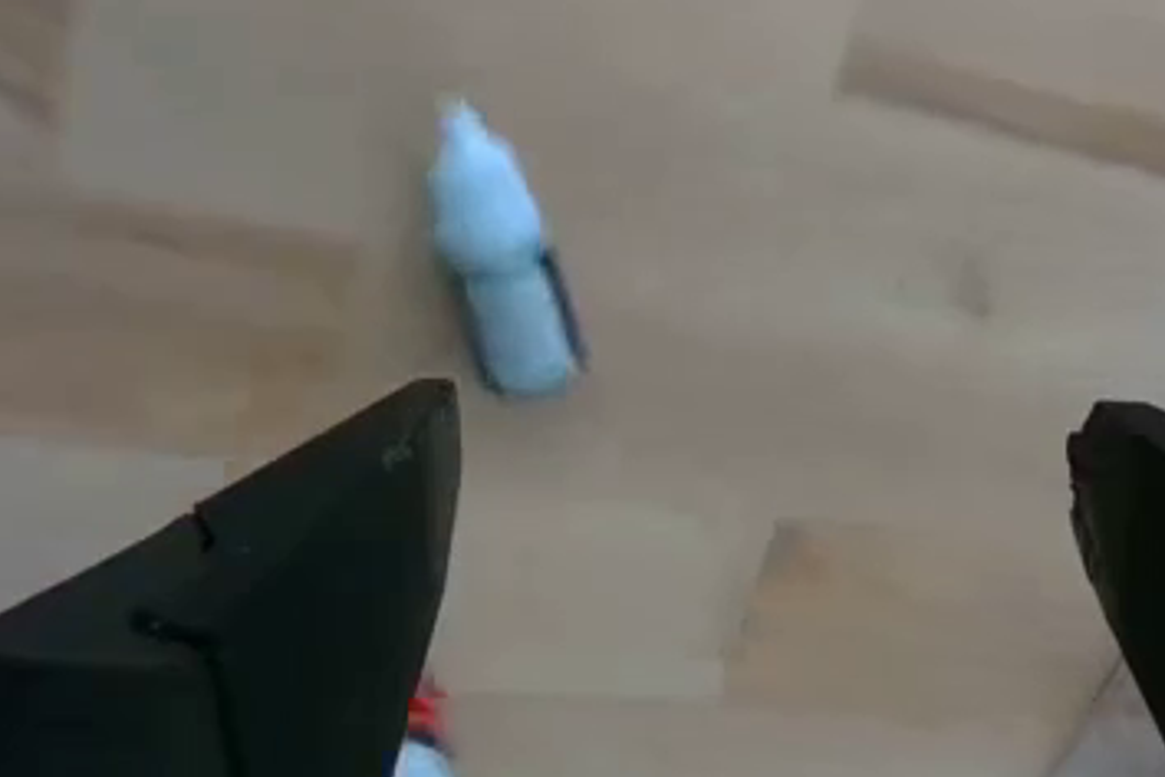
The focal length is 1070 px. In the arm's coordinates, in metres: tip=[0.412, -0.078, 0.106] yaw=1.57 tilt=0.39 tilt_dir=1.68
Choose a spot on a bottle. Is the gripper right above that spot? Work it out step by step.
Bottle: pixel (491, 232)
Spot straight below the gripper: (542, 206)
Error right in the picture ~ -0.012 m
Error up in the picture ~ 0.000 m
Picture right, in the arm's axes = (cos(yaw), sin(yaw)) = (cos(1.57), sin(1.57)) = (0.001, 1.000)
Picture up, in the arm's axes = (-sin(yaw), cos(yaw)) = (-1.000, 0.001)
Move = error right * picture right + error up * picture up = -0.012 * (0.001, 1.000) + 0.000 * (-1.000, 0.001) = (0.000, -0.012) m
Target = tip + move = (0.412, -0.078) + (0.000, -0.012) = (0.412, -0.090) m
Length of the move = sqrt(0.000**2 + (-0.012)**2) = 0.012 m
Lined up (within 0.02 m)? 0.012 < 0.02, so yes
